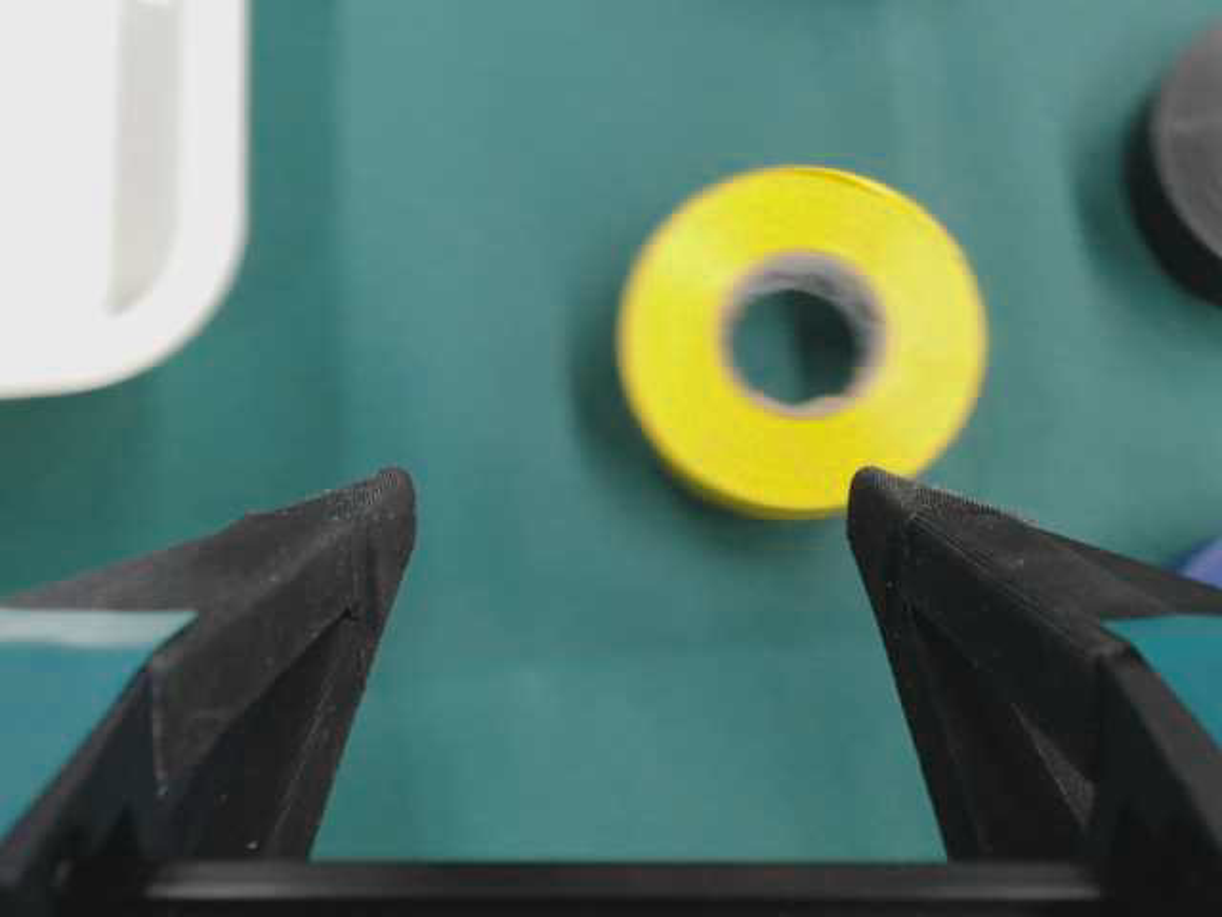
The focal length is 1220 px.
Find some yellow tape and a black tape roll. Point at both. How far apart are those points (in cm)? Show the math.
Yellow tape: pixel (829, 234), depth: about 25.8 cm
Black tape roll: pixel (1177, 138), depth: about 26.3 cm
Gap across the image: about 8.0 cm
Depth gap = 26.3 - 25.8 = 0.5 cm
Straight-line distance = sqrt(gap across the image^2 + depth gap^2) = sqrt(8.0^2 + 0.5^2) = 8.0 cm
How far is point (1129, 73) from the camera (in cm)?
28.6
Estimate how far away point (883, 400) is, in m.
0.250
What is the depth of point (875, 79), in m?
0.286
